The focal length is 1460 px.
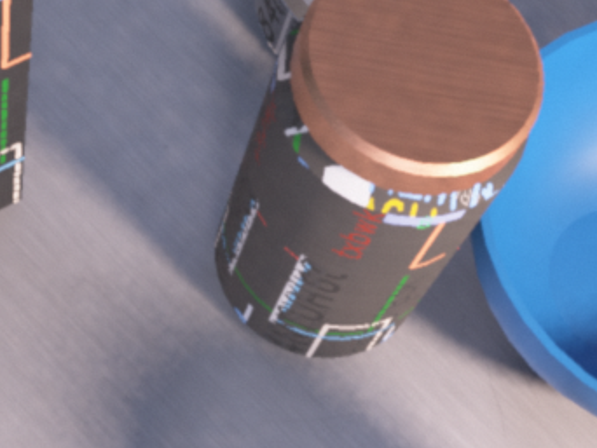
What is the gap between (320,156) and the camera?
0.371 m

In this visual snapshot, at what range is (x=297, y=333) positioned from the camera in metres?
0.451

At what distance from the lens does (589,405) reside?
0.432 meters

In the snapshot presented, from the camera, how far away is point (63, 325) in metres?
0.460

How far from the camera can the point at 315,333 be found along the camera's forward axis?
0.448 meters

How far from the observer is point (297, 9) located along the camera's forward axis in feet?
1.601

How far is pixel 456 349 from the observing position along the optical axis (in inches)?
19.03

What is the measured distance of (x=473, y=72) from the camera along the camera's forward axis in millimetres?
370

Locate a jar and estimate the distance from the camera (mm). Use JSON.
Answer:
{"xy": [376, 152], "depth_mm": 355}
